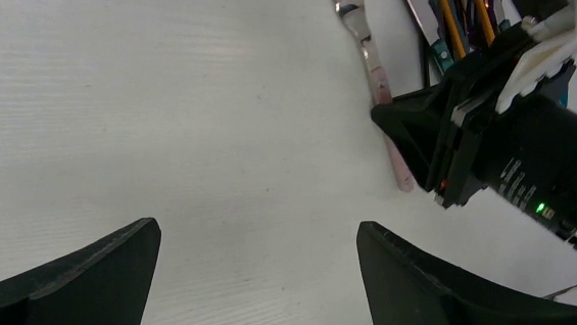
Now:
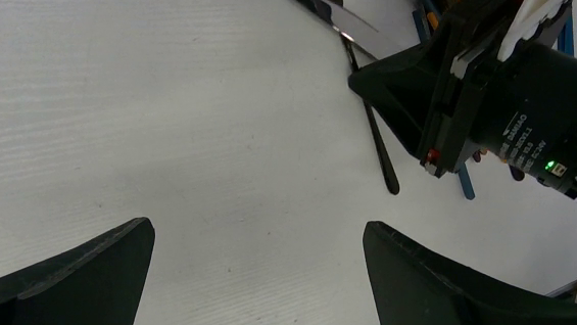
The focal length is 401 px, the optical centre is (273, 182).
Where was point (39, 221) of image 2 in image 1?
[39, 132]
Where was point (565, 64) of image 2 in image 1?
moved
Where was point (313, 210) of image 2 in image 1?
[313, 173]
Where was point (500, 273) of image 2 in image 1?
[484, 273]
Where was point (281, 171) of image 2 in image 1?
[287, 126]
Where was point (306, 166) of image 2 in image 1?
[312, 126]
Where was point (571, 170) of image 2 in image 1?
moved
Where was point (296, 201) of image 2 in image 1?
[298, 161]
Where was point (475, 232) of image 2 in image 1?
[464, 226]
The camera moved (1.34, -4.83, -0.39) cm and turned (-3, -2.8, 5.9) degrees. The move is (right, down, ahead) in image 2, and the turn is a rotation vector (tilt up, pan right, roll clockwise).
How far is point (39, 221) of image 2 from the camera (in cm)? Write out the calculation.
Same point in image 1: (39, 132)
Lens distortion: small
With the camera's turn undone = (39, 132) rotated by (3, 2.8, -5.9) degrees = (58, 135)
Parallax in y = 135 - 221 = -86 px
Pixels from centre = 135 - 182 = -47 px
Depth = (focal length * move down - pixels from centre * move ahead) / parallax = (401 * (-4.83) - (-47) * (-0.39)) / (-86) = (-1936.83 - 18.33) / (-86) = -1955.16 / (-86) = 22.7 cm
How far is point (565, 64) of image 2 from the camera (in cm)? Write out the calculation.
Same point in image 1: it moved, so can't triangulate
Depth: about 17.7 cm
